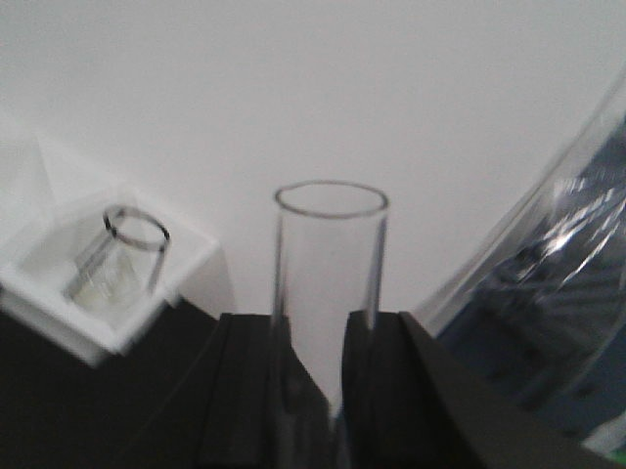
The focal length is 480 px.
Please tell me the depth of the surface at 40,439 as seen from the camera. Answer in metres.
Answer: About 0.454 m
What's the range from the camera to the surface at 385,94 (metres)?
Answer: About 0.631 m
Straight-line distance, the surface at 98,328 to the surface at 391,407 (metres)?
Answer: About 0.512 m
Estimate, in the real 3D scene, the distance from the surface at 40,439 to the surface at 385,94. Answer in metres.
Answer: About 0.535 m
